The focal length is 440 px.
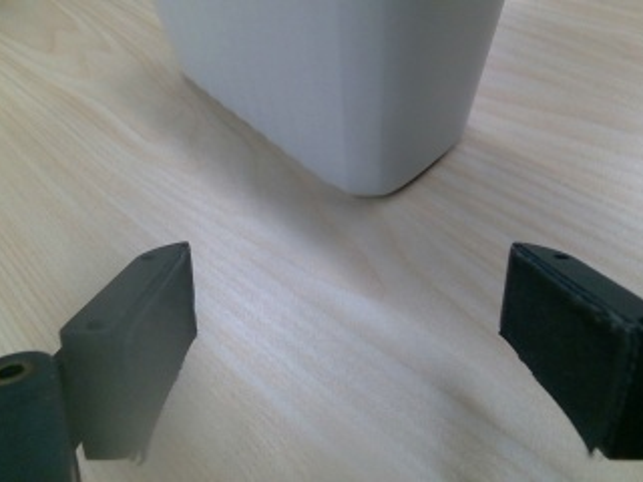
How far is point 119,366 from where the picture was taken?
0.209 ft

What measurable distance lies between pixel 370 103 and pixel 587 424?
0.10 metres

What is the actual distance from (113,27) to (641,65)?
0.29 metres

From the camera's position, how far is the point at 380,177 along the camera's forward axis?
158mm

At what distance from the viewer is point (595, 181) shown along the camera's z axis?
0.559 ft

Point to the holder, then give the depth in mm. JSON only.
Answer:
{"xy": [338, 81], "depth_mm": 125}

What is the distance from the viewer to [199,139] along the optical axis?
19.9cm

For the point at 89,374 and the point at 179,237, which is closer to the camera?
the point at 89,374

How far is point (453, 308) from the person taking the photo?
5.71 inches

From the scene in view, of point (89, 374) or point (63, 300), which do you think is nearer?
point (89, 374)

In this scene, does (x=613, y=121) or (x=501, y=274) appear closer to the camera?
(x=501, y=274)

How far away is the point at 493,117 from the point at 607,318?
0.477 feet

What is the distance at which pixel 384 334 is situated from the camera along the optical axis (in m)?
0.14

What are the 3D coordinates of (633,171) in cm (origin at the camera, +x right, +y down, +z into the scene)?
(12.2, -2.7, 17.2)

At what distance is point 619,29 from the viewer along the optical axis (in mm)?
224

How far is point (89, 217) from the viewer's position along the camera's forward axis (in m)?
0.18

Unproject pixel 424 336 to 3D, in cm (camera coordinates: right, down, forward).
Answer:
(3.3, 3.0, 14.0)
